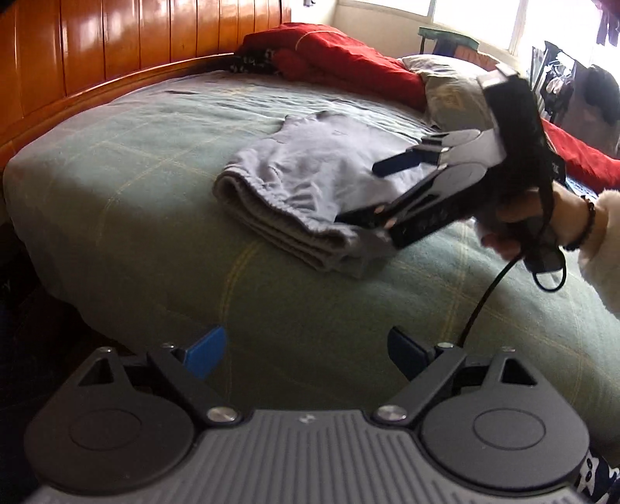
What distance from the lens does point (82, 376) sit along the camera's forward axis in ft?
0.208

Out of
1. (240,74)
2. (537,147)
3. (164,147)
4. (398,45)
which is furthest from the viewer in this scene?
(398,45)

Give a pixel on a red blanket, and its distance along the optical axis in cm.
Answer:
(341,58), 72.4 cm

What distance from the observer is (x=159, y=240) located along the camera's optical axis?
0.217 meters

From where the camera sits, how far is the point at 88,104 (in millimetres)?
466

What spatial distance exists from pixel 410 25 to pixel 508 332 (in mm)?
2604

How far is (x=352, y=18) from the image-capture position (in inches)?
71.64

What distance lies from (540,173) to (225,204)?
0.231 metres

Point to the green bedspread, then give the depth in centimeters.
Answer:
(154, 186), 24.9 centimeters

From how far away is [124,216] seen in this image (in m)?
0.226

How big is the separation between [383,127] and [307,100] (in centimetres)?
19.4

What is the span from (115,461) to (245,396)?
0.203 meters

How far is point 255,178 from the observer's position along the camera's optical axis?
22.3cm

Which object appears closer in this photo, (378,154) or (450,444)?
(450,444)

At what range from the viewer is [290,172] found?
249 mm

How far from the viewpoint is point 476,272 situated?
0.737 feet

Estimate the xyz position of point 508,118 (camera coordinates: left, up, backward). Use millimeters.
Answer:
(-124, 88, -129)

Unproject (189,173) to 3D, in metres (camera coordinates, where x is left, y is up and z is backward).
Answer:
(0.120, 0.089, -0.269)

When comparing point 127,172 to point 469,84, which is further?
point 469,84
